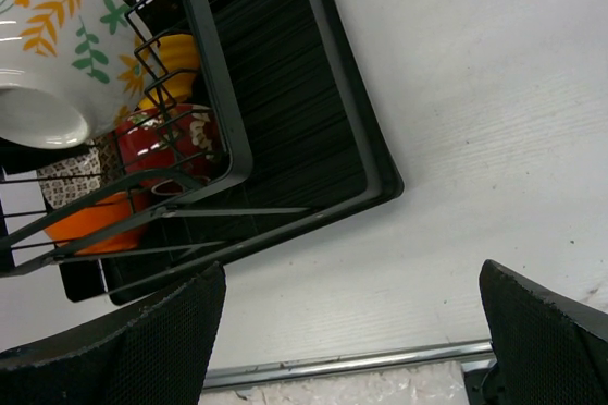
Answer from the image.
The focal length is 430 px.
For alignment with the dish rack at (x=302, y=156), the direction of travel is left.
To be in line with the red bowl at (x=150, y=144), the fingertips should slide 19.1 cm left.
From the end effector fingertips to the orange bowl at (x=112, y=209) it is 39.4 cm.
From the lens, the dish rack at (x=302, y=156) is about 46.9 cm away.
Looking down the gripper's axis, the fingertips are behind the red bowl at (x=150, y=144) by 21.9 cm.
